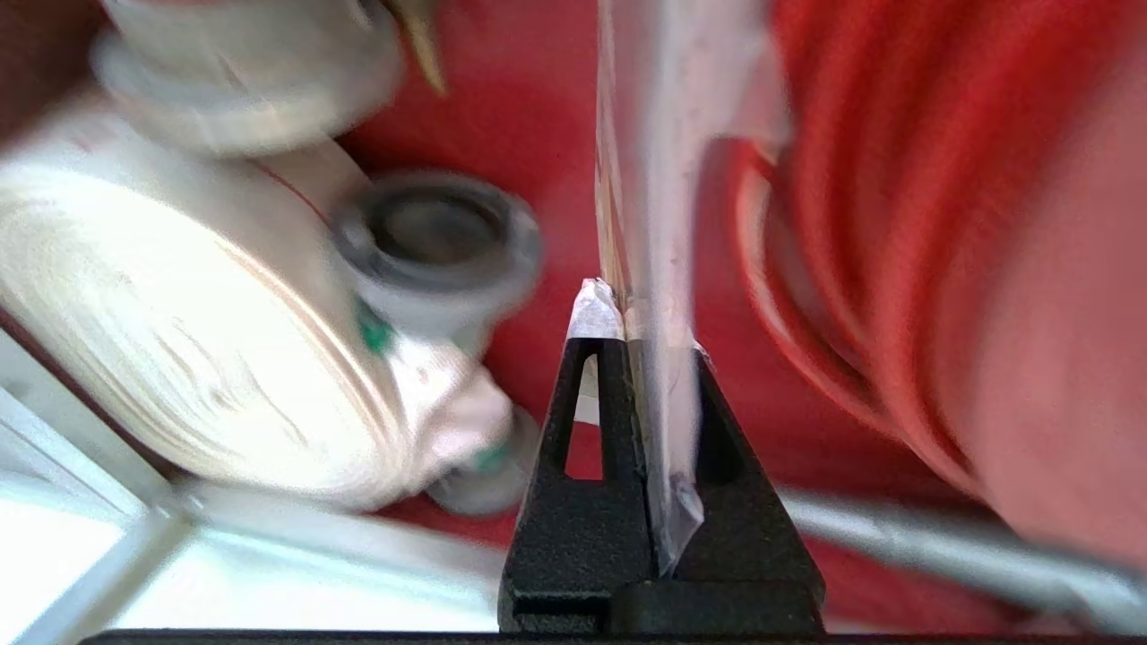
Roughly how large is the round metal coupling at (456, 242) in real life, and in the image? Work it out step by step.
True size ≈ 9.9 cm
Endpoints: (356, 288), (528, 210)
Size in pixels = √((528 − 356)² + (288 − 210)²) = 189 px
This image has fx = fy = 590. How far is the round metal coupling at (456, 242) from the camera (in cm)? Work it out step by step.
Distance from the camera = focal length × true size ÷ size in pixels = 590 × 9.9 ÷ 189 = 30.9 cm
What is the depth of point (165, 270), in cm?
26.6
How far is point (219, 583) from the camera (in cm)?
39.2
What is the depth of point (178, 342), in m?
0.303
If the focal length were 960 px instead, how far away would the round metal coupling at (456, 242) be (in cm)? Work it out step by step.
Distance from the camera = focal length × true size ÷ size in pixels = 960 × 9.9 ÷ 189 = 50.3 cm
